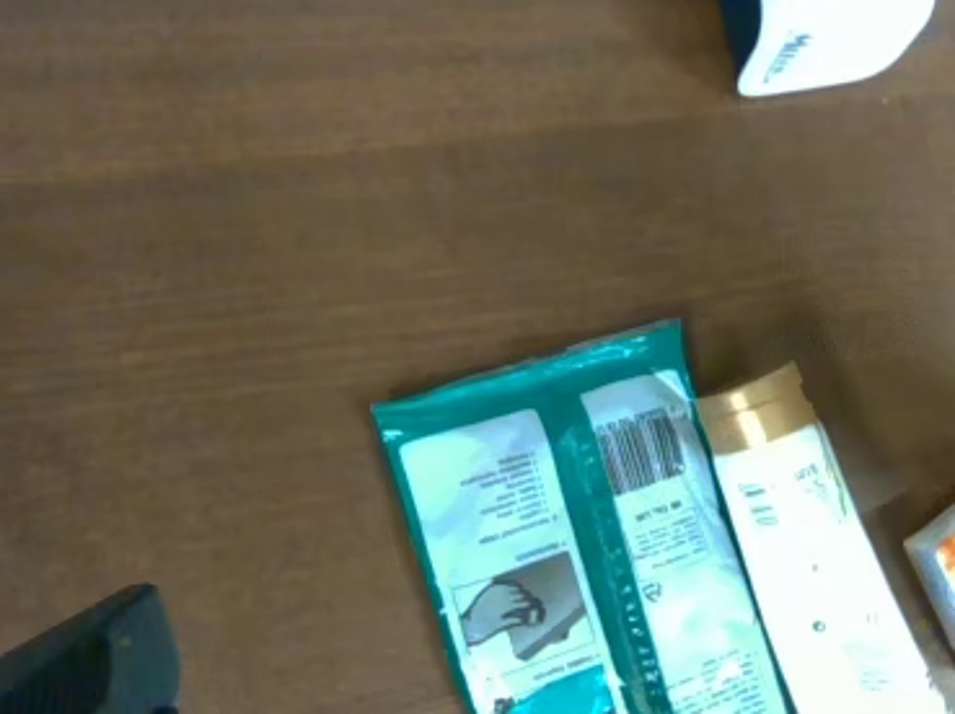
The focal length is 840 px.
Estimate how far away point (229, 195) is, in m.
0.366
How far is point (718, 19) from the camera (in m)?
0.430
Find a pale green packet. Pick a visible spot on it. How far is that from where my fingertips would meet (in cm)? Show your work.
Where the fingertips would meet: pixel (589, 627), depth: about 9.5 cm
Pale green packet: pixel (606, 650), depth: about 35.2 cm
Ahead = object depth - fingertip depth = 35.2 - 9.5 = 25.7 cm
Right of the fingertips: about 0.5 cm
Down from the fingertips: about 10.1 cm
Straight-line distance = sqrt(ahead^2 + right^2 + down^2) = sqrt(25.7^2 + 0.5^2 + 10.1^2) = 27.6 cm
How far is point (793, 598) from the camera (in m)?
0.364
